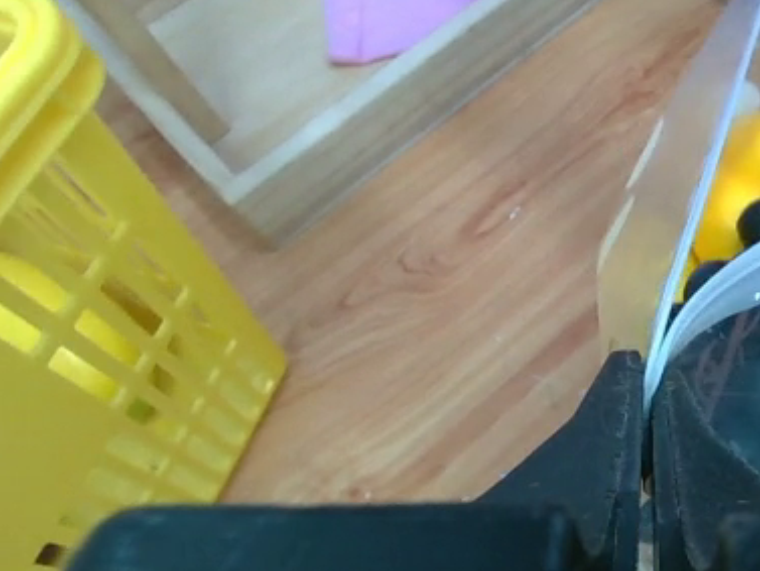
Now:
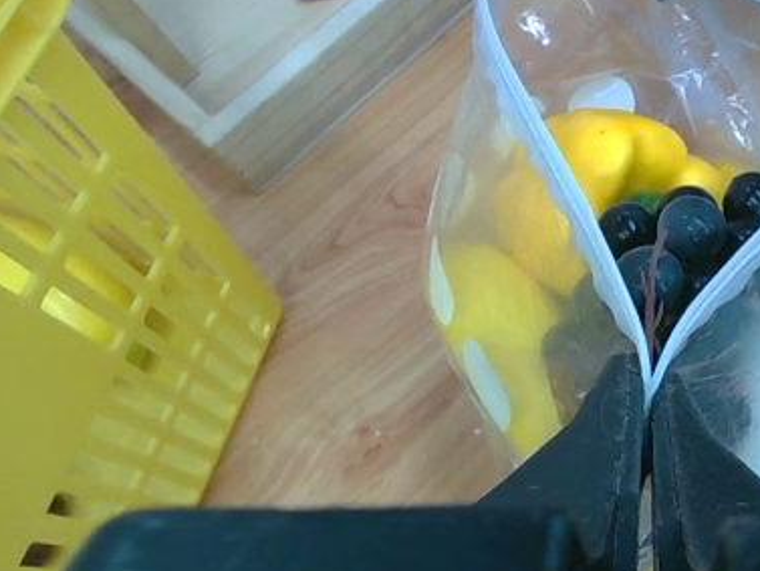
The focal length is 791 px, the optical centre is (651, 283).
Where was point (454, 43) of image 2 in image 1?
[474, 114]
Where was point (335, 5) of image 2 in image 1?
[365, 71]
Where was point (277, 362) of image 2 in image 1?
[276, 417]
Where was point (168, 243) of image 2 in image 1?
[178, 303]
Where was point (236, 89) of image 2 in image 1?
[264, 149]
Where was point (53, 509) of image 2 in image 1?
[41, 559]
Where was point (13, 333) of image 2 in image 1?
[18, 390]
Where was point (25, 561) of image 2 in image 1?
out of view
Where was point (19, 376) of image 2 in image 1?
[20, 430]
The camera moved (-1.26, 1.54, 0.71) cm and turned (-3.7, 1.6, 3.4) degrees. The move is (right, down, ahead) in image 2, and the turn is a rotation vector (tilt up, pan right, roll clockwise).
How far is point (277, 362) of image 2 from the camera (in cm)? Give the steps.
In image 1: (276, 417)
Lens distortion: small
Corrected for the turn = (276, 417) rotated by (3.7, -1.6, -3.4) degrees = (260, 389)
Shift in y = 389 - 362 = 27 px
Pixels from centre = 389 - 283 = 106 px
Depth = (focal length × move down - pixels from centre × move ahead) / shift = (791 × 1.54 - 106 × 0.71) / 27 = (1218.14 - 75.26) / 27 = 1142.88 / 27 = 42.3 cm
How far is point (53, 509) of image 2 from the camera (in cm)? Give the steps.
In image 1: (41, 559)
Lens distortion: too large to triangulate
Depth ≈ 28.3 cm
